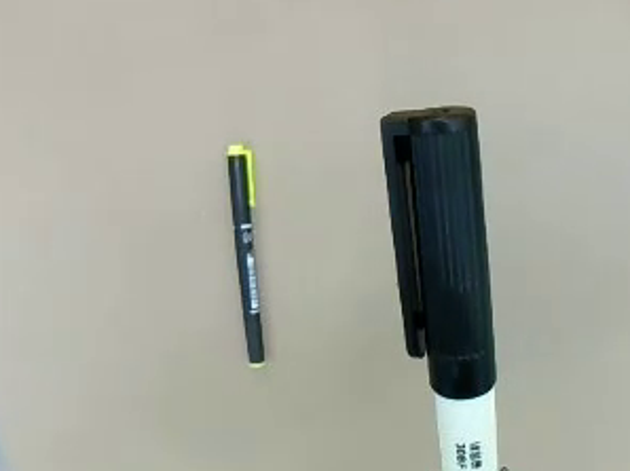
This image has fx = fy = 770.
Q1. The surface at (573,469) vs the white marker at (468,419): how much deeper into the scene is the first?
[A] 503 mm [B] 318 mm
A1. [B] 318 mm

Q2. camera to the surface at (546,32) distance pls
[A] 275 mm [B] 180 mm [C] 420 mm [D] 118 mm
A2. [C] 420 mm

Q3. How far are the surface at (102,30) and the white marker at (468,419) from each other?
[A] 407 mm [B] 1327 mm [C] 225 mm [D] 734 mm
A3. [A] 407 mm

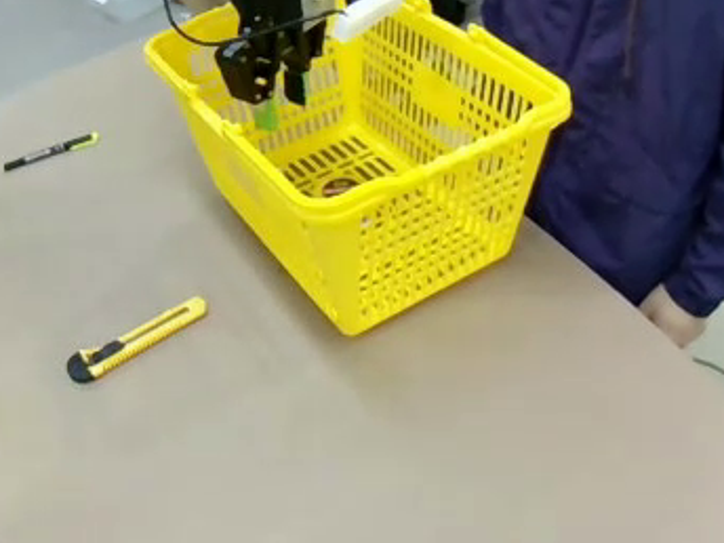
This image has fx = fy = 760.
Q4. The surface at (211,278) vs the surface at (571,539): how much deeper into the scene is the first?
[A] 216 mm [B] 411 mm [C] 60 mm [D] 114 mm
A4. [A] 216 mm

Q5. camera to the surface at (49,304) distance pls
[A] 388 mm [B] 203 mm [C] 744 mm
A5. [C] 744 mm

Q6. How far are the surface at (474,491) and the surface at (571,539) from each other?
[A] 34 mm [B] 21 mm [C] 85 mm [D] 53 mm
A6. [C] 85 mm

